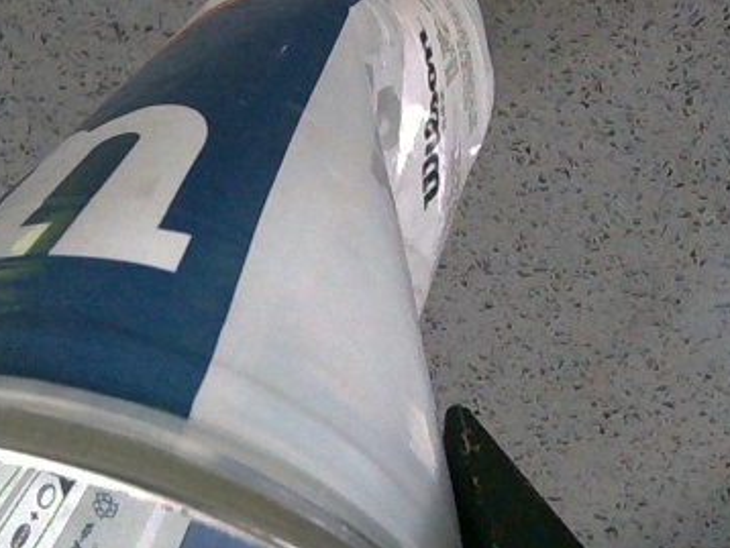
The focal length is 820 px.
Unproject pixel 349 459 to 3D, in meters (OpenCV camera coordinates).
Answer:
(-0.001, 0.015, 0.068)

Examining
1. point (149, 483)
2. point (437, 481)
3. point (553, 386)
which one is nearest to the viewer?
point (149, 483)

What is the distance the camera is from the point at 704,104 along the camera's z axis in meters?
0.253

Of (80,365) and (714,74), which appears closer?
(80,365)

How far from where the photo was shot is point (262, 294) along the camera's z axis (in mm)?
71

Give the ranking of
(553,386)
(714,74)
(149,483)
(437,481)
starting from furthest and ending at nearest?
(553,386)
(714,74)
(437,481)
(149,483)

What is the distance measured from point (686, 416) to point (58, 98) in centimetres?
23.9

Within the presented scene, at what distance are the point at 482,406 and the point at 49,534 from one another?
190 millimetres

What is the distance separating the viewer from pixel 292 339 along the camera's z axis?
70 millimetres

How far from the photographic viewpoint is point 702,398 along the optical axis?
0.277 meters

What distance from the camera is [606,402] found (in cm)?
28.0

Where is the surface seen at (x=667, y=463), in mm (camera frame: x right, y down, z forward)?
(105, 66, 283)

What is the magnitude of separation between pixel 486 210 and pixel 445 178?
0.325ft

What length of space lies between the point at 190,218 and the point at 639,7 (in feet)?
0.702

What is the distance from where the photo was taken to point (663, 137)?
257mm

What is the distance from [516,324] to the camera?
0.277 m

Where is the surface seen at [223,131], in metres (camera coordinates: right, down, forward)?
(-0.016, -0.016, 0.090)

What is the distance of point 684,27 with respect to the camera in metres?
0.248

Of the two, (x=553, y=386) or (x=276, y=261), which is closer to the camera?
(x=276, y=261)

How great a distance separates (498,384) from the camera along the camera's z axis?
28.3cm

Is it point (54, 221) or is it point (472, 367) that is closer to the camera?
point (54, 221)
